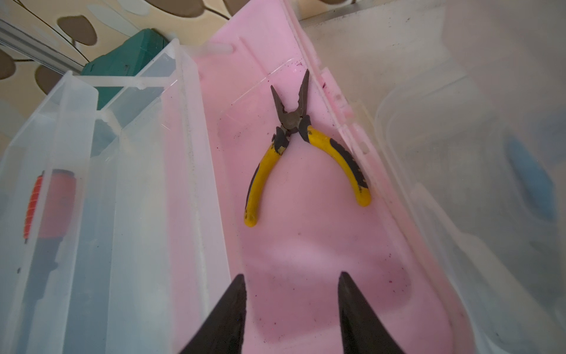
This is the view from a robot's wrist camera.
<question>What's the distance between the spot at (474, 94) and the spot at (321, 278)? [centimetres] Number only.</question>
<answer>17.4</answer>
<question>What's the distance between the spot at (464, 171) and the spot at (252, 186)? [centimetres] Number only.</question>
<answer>16.7</answer>
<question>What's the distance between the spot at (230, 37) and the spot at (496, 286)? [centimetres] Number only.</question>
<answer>28.4</answer>
